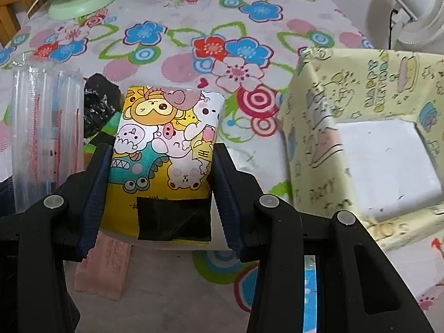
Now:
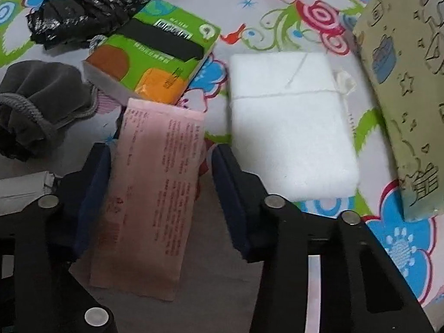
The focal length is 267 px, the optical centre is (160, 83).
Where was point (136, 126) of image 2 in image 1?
hidden
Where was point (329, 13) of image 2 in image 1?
[268, 95]
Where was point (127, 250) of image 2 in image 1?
[93, 269]
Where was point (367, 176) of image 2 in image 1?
hidden
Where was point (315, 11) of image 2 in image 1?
[254, 96]
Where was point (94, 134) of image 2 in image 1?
hidden
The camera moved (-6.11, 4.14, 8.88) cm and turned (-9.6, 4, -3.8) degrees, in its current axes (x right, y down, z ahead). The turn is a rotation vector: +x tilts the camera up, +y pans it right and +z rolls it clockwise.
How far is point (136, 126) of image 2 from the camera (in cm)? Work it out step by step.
Match in image 1: hidden, so can't triangulate
Depth ≈ 12.6 cm
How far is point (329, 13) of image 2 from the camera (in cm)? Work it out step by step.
Match in image 1: (268, 95)
Lens distortion: too large to triangulate
Depth ≈ 22.3 cm
